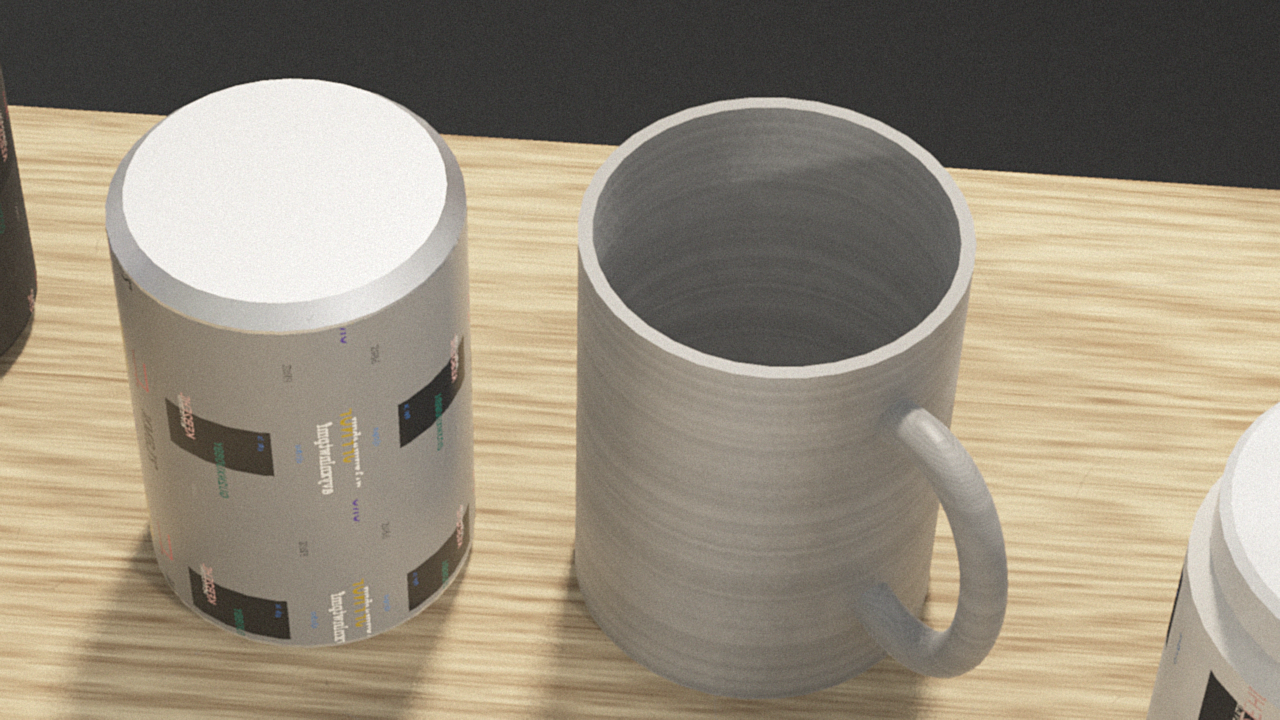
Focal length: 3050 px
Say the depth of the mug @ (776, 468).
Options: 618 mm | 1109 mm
618 mm
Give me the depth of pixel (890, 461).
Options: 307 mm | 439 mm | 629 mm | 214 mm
629 mm
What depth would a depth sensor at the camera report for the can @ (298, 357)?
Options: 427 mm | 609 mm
609 mm
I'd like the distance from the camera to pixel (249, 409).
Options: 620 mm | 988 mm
620 mm
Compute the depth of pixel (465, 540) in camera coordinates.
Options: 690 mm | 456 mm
690 mm
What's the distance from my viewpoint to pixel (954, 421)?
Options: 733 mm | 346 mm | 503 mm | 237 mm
733 mm
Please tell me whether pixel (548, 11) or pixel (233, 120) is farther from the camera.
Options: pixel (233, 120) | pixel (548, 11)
pixel (548, 11)
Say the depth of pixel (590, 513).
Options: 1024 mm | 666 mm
666 mm
